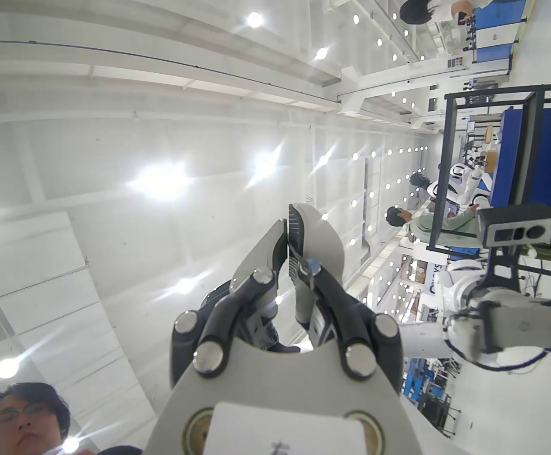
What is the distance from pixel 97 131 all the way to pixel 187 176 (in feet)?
3.919

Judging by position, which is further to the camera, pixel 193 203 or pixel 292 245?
pixel 193 203

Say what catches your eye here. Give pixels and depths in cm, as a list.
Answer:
- white label (280, 423): 4.4 cm

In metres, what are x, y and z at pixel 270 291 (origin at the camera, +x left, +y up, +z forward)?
(0.004, -0.030, 0.084)

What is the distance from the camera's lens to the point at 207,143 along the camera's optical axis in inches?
125.53

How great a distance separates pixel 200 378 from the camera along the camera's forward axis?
0.177 feet

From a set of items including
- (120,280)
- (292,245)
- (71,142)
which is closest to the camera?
(292,245)

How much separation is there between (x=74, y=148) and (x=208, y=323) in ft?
11.096

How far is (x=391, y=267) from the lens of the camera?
6389 millimetres

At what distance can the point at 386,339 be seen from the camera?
0.218 ft

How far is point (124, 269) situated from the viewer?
2.717 m

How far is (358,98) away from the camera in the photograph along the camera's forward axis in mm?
4549

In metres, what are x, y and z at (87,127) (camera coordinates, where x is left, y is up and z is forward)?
(2.350, 1.083, 2.288)

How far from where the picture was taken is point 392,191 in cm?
683.0

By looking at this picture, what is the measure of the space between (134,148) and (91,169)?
1.876 ft

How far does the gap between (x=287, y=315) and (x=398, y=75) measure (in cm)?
561.1

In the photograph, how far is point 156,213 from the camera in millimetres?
2884

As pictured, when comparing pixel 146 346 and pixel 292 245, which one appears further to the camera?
pixel 146 346
